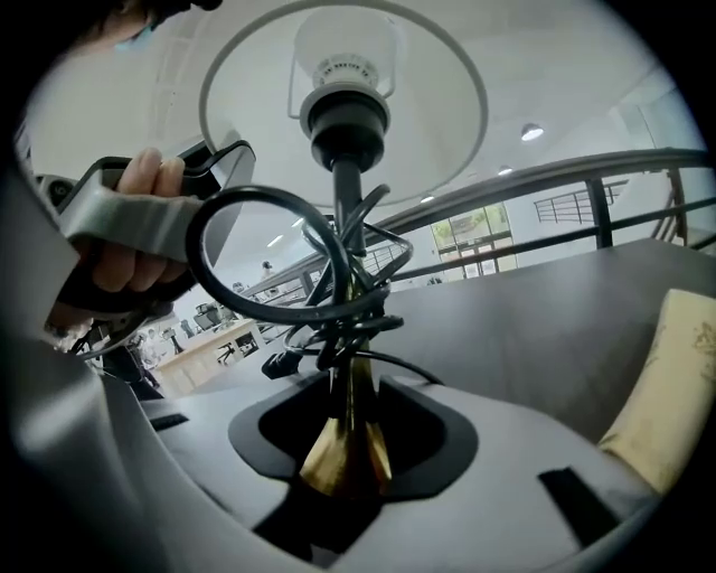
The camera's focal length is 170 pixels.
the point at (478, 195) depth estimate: 17.2 inches
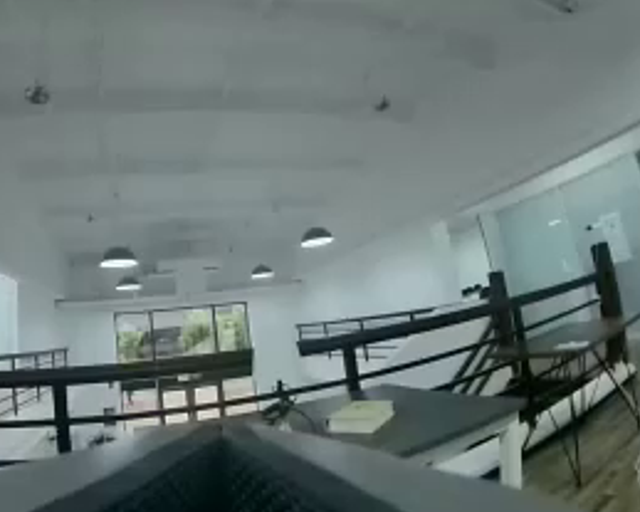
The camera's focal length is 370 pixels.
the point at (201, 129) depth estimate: 157.2 inches
